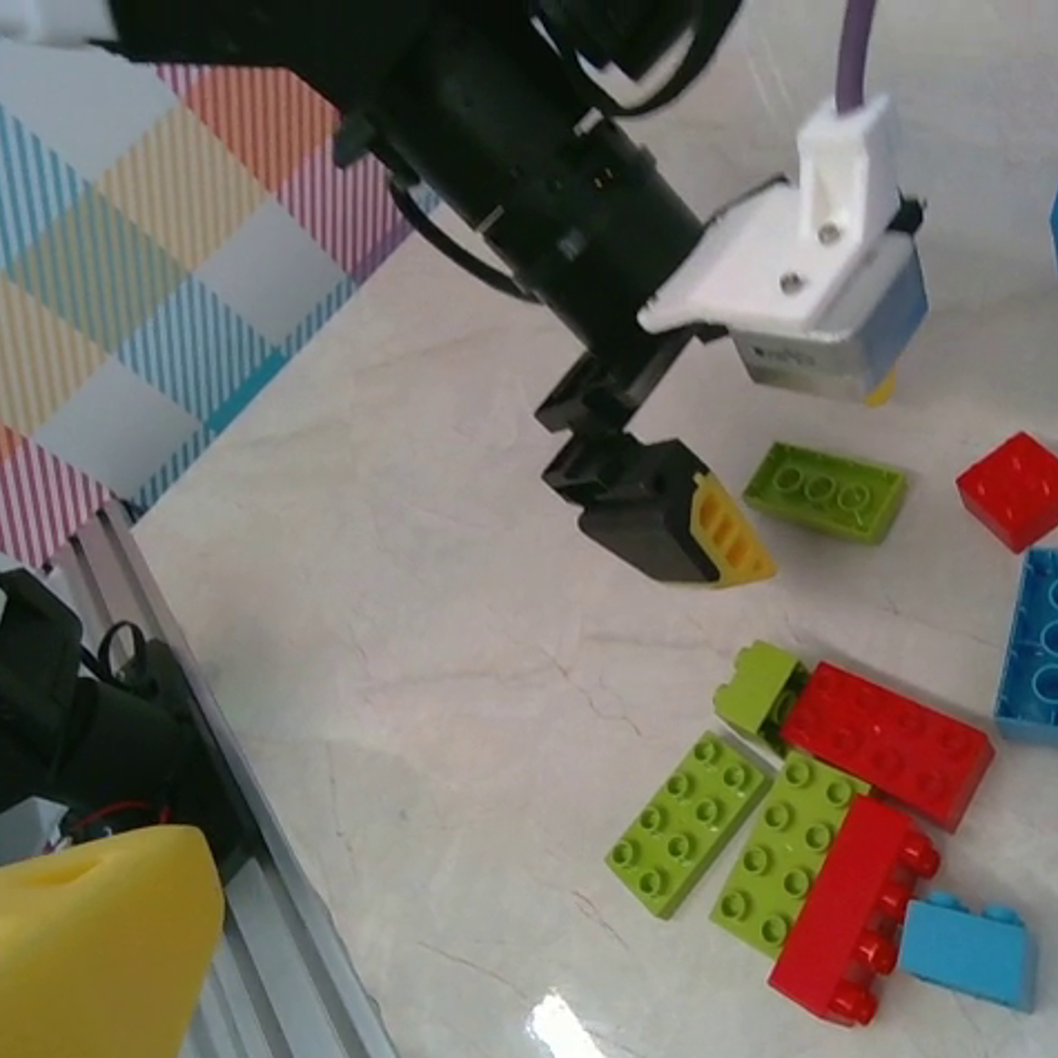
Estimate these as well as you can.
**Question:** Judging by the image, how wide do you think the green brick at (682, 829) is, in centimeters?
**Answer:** 3.1

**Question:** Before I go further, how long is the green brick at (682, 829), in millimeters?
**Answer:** 63

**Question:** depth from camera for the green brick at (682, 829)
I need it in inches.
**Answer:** 12.6

